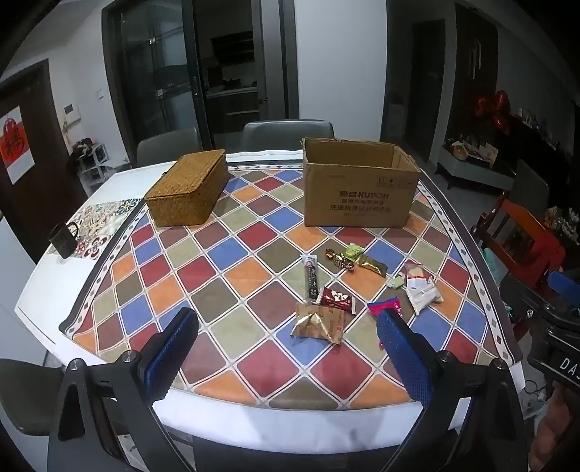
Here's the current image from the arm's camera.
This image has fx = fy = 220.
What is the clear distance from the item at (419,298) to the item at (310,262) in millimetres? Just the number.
153

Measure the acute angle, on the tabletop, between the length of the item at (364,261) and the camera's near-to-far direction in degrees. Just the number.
57

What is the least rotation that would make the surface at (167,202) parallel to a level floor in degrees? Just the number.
87

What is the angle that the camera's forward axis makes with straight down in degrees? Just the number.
47

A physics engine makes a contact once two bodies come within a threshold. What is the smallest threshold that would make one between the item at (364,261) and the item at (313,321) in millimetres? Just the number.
106

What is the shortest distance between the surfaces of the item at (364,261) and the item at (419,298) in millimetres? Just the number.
51

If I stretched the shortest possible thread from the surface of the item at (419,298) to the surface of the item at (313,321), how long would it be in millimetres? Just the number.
117

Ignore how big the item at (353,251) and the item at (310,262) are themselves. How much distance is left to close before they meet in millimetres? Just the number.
51

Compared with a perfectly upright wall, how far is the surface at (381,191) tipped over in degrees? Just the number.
2

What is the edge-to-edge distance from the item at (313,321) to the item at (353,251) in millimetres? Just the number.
112

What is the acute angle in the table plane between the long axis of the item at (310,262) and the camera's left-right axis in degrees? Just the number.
88

